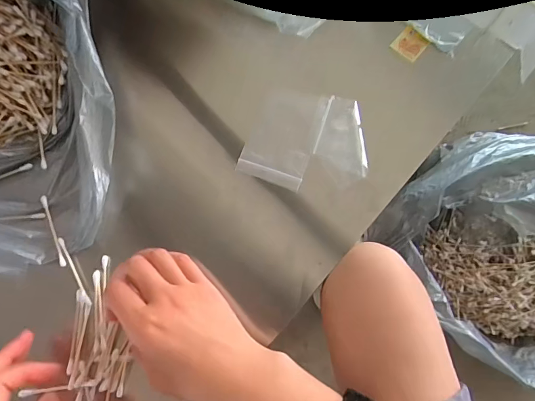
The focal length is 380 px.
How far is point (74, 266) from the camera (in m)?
0.35
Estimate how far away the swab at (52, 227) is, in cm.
36.0
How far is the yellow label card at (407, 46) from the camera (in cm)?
40.9
